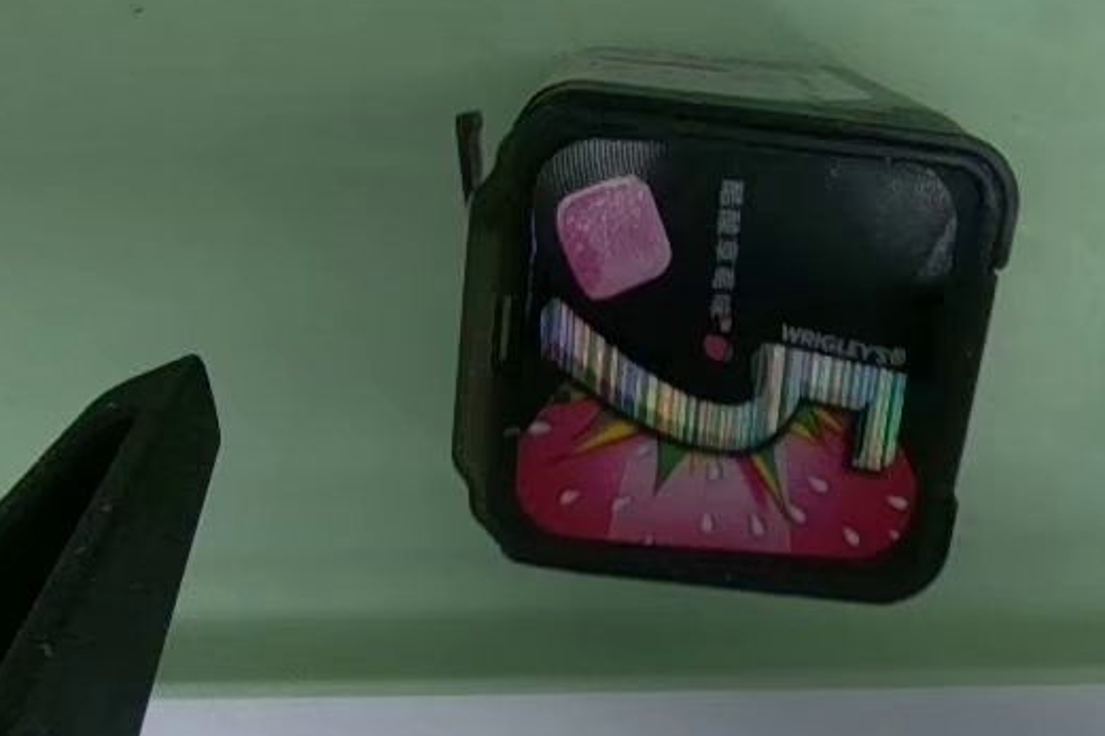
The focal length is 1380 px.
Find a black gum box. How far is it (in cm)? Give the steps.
Location: (741, 221)
Edges: (466, 297), (983, 347)
Span in pixels = √((983 - 466)² + (347 - 297)²) = 519 px
True span ≈ 4.3 cm
Distance = focal length × true span / span in pixels = 1380 × 4.3 / 519 = 11.4 cm
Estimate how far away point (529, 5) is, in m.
0.18
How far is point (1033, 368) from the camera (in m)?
0.20
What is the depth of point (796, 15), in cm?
18.0
